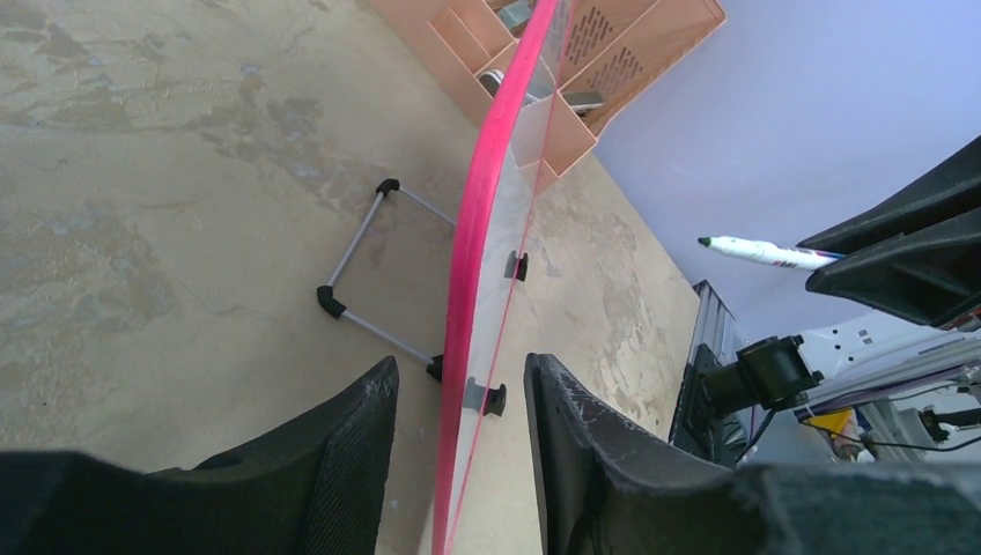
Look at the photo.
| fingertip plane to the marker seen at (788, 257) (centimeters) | 7.7 |
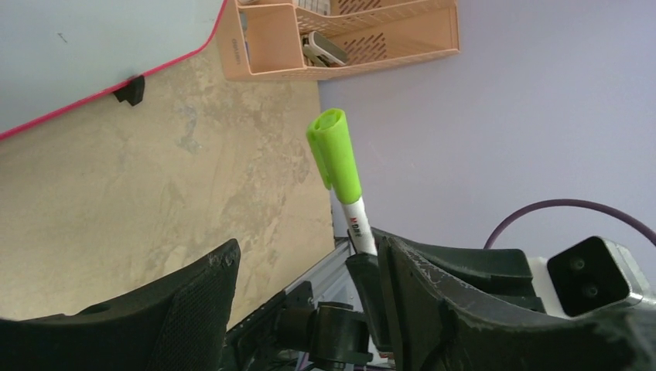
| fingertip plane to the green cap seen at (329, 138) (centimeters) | 0.8 |
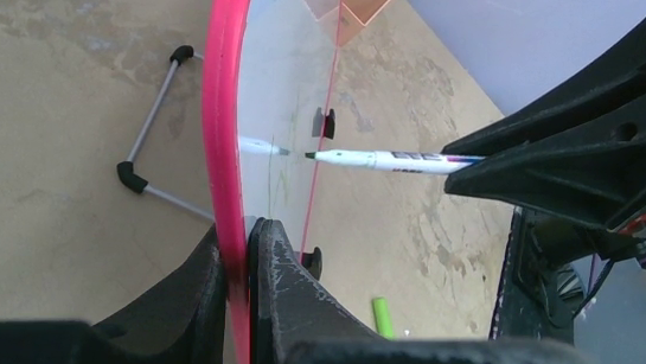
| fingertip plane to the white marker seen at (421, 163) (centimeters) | 8.2 |
